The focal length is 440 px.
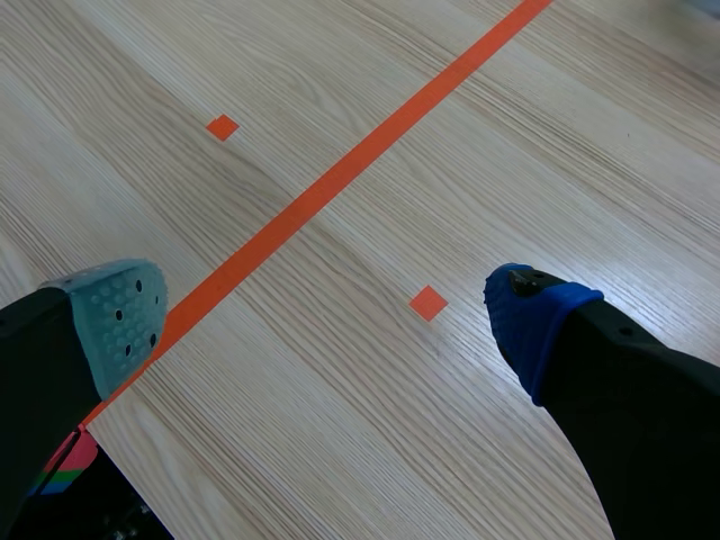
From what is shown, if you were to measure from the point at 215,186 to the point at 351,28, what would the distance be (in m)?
0.197

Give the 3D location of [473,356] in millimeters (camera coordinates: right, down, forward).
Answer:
(71, 59, 292)

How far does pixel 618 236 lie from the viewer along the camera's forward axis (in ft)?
1.066

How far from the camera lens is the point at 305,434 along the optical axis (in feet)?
0.898

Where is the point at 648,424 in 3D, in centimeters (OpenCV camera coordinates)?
(4.5, 2.5, 7.0)

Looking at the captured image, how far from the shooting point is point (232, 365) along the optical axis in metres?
0.289

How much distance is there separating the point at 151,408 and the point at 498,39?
16.15 inches

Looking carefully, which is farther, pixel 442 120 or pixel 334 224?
pixel 442 120

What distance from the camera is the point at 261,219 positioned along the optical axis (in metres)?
0.328

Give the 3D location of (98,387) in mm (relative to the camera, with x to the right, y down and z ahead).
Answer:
(-58, 26, 94)

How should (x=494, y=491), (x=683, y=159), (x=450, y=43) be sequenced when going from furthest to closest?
(x=450, y=43) → (x=683, y=159) → (x=494, y=491)

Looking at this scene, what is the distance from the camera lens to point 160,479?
26.4 centimetres

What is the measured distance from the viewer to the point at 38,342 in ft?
0.255

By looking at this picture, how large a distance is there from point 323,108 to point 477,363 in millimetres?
237

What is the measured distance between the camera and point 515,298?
0.343 ft

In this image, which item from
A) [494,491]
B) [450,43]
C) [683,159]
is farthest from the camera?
[450,43]

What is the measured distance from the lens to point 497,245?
32.2cm

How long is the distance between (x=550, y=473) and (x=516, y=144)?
24.2cm

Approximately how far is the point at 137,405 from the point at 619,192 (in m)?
0.377

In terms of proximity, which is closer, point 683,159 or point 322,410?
point 322,410

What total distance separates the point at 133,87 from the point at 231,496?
0.335 metres

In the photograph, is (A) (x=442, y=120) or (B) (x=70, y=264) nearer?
(B) (x=70, y=264)

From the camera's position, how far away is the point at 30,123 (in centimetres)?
36.0
